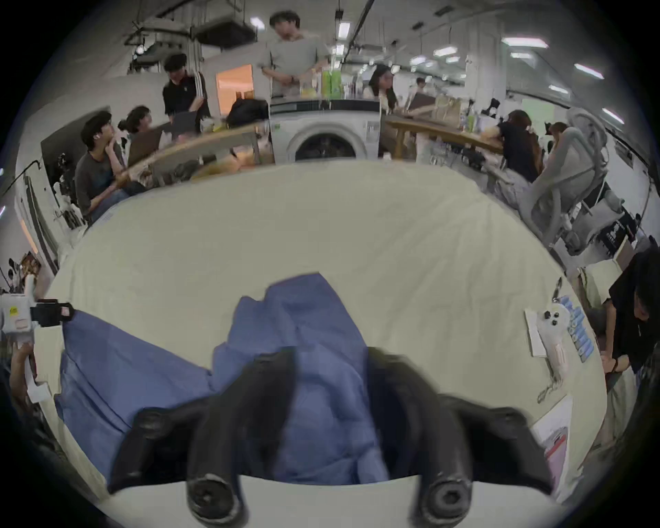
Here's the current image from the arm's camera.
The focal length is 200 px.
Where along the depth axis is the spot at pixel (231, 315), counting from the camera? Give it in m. Approximately 0.233 metres.
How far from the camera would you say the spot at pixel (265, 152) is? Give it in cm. Estimated at 100.4 centimetres.
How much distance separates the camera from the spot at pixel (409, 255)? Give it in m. Somewhere near 0.304 metres.
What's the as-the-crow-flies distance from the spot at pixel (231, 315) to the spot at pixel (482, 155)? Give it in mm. roughly 4129 millimetres
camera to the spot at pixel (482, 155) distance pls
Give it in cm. It's about 242.1 centimetres away.
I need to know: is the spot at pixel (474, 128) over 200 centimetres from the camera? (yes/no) no
